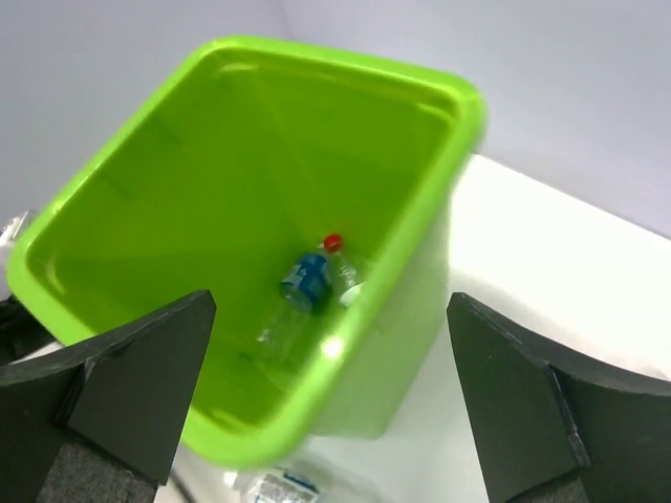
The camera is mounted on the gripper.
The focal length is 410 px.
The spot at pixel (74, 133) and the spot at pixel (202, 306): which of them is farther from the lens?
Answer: the spot at pixel (74, 133)
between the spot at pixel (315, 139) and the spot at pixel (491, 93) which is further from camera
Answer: the spot at pixel (491, 93)
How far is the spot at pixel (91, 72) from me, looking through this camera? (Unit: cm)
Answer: 61.4 cm
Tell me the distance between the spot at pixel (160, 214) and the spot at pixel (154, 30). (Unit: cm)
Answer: 41.1 cm
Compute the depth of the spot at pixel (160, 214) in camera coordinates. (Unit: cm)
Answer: 41.0 cm
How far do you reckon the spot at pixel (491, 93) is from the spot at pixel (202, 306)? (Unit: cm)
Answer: 58.7 cm
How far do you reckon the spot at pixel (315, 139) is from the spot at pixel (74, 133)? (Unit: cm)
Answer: 43.7 cm
